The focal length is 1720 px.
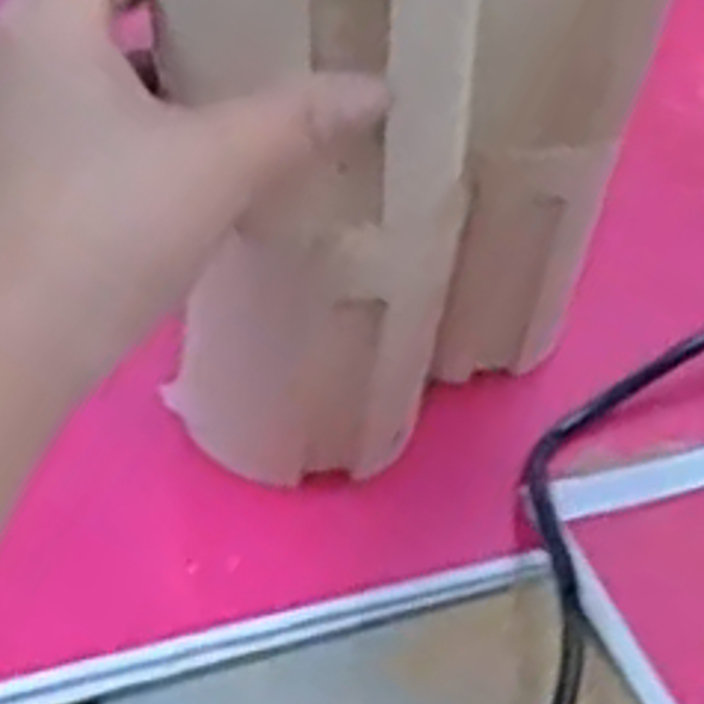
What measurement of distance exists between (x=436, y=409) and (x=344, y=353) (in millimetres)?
82

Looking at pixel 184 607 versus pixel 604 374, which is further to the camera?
pixel 604 374

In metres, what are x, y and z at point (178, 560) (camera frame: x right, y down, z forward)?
(-0.053, 0.064, 0.528)

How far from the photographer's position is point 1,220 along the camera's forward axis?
1.137 ft

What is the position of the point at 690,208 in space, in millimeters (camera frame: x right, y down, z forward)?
(136, -57, 697)

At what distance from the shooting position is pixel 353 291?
0.489m

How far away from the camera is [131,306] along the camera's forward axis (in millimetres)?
357

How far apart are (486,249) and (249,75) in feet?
0.577

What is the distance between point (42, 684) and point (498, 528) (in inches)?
6.20

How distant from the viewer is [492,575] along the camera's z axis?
0.534 m

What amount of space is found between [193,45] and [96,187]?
6.6 cm

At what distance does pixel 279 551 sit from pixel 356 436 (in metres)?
0.044

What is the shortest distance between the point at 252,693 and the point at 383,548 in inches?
2.89

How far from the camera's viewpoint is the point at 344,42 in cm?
39.1

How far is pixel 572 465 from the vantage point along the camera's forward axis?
572 millimetres

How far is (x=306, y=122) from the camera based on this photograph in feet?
1.269

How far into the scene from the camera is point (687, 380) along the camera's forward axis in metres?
0.614

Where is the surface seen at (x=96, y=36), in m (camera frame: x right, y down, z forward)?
(-0.054, -0.067, 0.370)

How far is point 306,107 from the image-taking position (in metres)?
0.387
